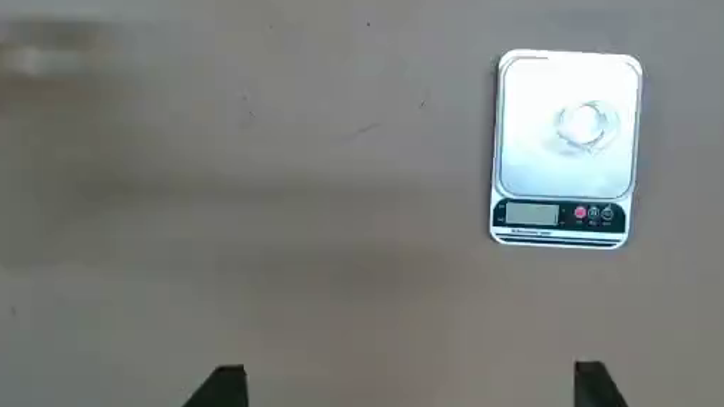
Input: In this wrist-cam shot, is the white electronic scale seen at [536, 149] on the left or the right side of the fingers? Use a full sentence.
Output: From the hand's current position, the white electronic scale is to the right.
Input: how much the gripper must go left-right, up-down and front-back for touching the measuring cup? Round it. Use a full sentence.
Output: Using the gripper's own axes, the move from the fingertips to the measuring cup is 15cm right, 5cm up and 42cm forward.
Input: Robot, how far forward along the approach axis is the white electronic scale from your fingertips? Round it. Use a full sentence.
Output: To be level with the white electronic scale, the gripper must still advance 42cm.
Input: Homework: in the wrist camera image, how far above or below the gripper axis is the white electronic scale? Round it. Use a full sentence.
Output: Viewed through the wrist-mounted camera, the white electronic scale is displaced vertically from the gripper's boresight by 3cm up.
